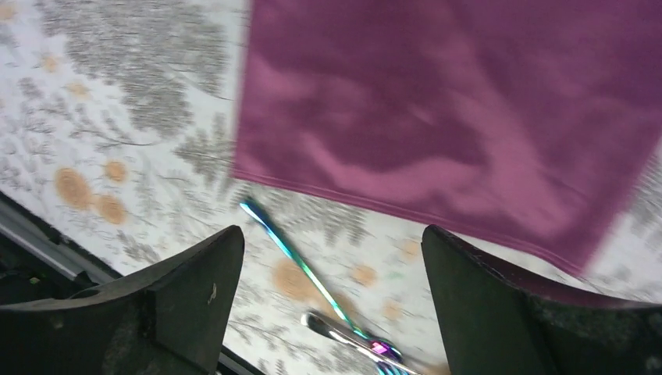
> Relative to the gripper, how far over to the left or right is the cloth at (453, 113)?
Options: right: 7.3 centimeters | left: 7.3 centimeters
right: 7.3 centimeters
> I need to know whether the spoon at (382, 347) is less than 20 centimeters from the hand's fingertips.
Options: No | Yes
Yes
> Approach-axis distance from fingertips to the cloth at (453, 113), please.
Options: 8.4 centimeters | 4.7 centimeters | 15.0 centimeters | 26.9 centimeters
8.4 centimeters
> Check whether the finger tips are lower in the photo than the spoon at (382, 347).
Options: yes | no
no
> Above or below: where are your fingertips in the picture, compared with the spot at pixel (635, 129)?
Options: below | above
below
